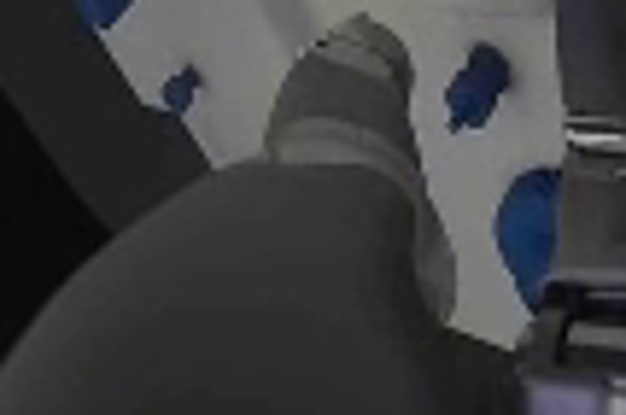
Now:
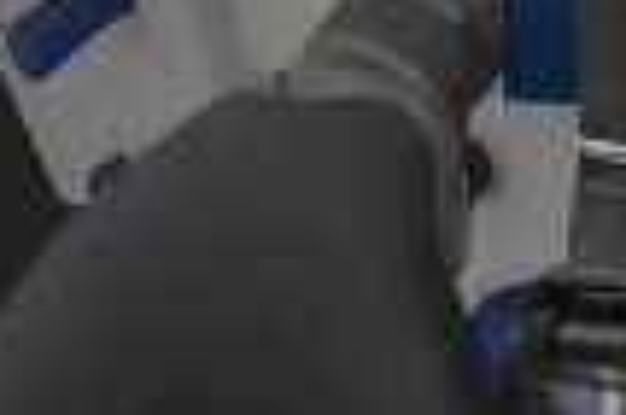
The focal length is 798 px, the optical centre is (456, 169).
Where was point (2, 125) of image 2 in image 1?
[86, 48]
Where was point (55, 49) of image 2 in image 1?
out of view
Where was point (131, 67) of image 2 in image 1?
out of view
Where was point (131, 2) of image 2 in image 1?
out of view
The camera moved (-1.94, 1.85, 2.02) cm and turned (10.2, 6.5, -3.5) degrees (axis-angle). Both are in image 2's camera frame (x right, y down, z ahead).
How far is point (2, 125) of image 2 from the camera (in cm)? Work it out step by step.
Same point in image 1: (86, 48)
Lens distortion: too large to triangulate
Depth by eye: about 38.1 cm
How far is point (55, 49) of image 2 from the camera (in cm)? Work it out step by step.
Same point in image 1: out of view, so can't triangulate
Depth by eye: about 20.5 cm
